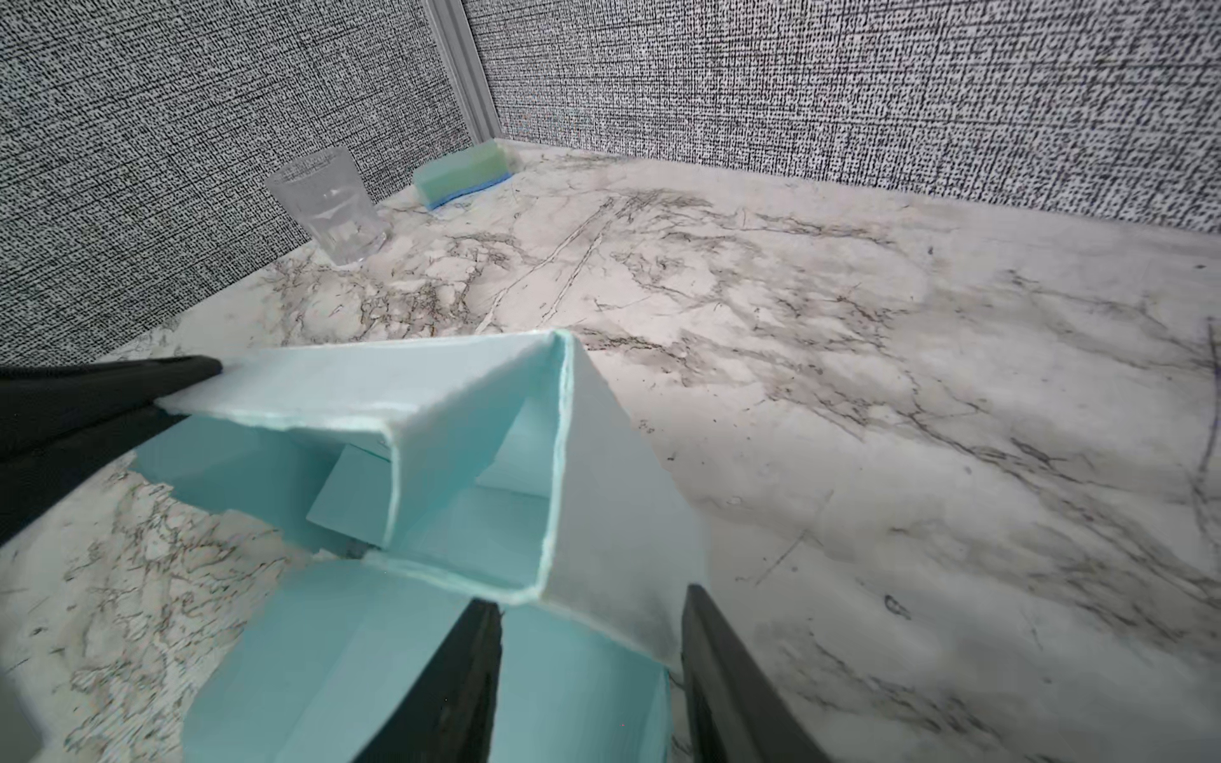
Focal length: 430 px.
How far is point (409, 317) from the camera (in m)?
0.364
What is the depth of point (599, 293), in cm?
32.6
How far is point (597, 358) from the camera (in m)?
0.277
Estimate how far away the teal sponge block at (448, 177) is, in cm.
50.7
